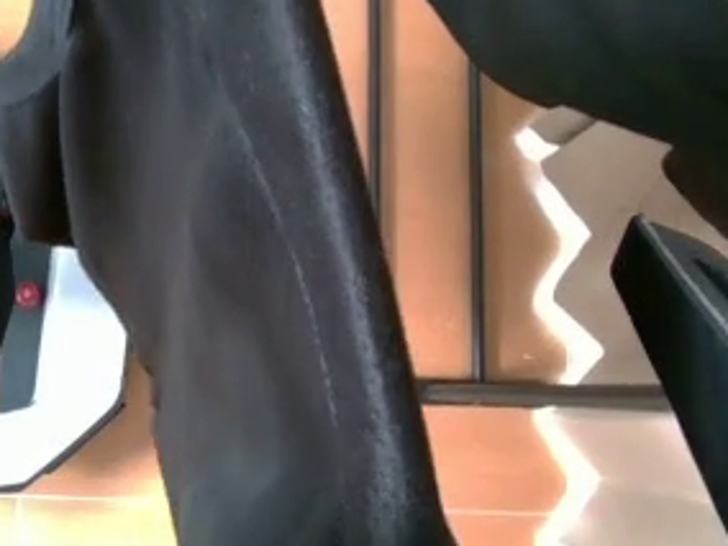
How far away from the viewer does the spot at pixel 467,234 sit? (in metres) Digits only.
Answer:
1.32
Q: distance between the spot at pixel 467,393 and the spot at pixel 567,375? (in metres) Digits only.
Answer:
0.16
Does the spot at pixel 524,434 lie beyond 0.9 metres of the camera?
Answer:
yes
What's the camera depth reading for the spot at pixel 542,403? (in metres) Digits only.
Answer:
1.31
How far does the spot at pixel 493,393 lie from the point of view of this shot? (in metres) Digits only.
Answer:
1.30
